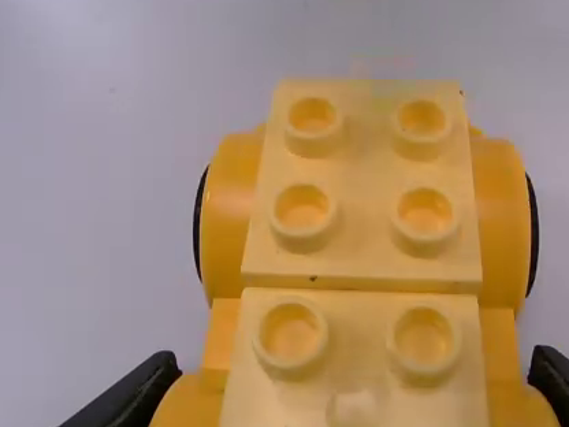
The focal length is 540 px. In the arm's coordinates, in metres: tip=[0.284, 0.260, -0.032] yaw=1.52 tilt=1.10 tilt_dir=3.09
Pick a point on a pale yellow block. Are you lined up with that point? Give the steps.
Pale yellow block: at (364, 201)
Where the gripper would land if lowered vertically: (355, 381)
Error right in the image ~ 0.001 m
Error up in the image ~ 0.014 m
Image right, in the arm's axes = (cos(yaw), sin(yaw)) = (cos(1.52), sin(1.52)) = (0.051, 0.999)
Image up, in the arm's axes = (-sin(yaw), cos(yaw)) = (-0.999, 0.051)
Move = error right * image right + error up * image up = 0.001 * (0.051, 0.999) + 0.014 * (-0.999, 0.051) = (-0.014, 0.002) m
Target = tip + move = (0.284, 0.260) + (-0.014, 0.002) = (0.270, 0.262) m
Distance to move = sqrt((-0.014)**2 + 0.002**2) = 0.014 m
Lined up (within 0.02 m)? 0.014 < 0.02, so yes
